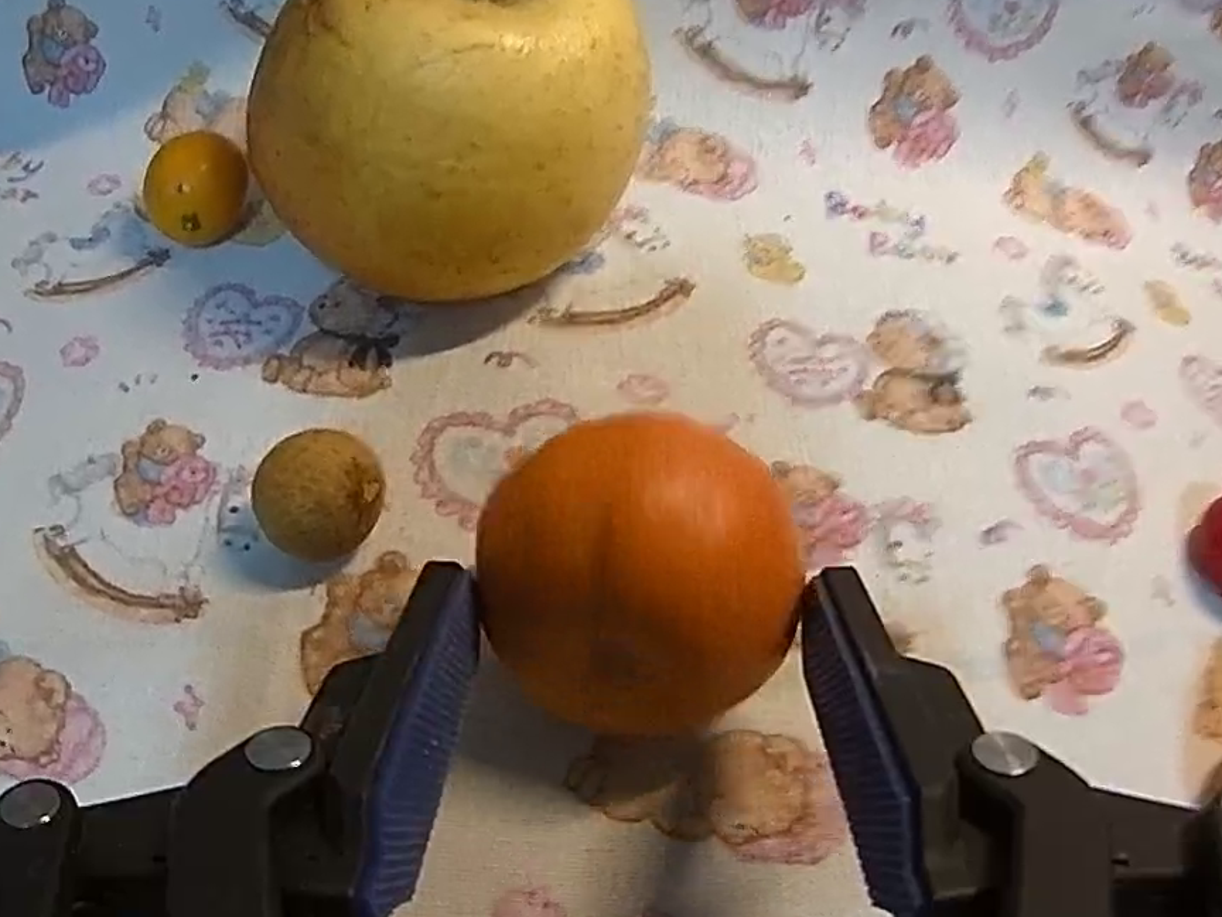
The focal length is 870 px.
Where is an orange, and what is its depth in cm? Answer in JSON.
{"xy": [635, 571], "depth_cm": 10.3}
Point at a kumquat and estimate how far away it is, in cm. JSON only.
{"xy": [194, 187], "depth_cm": 18.5}
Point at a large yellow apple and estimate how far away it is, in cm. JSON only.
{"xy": [447, 106], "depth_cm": 15.0}
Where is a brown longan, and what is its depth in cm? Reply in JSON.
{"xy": [317, 490], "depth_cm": 13.9}
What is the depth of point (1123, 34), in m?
0.232
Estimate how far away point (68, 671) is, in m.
0.127
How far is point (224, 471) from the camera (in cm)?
16.0
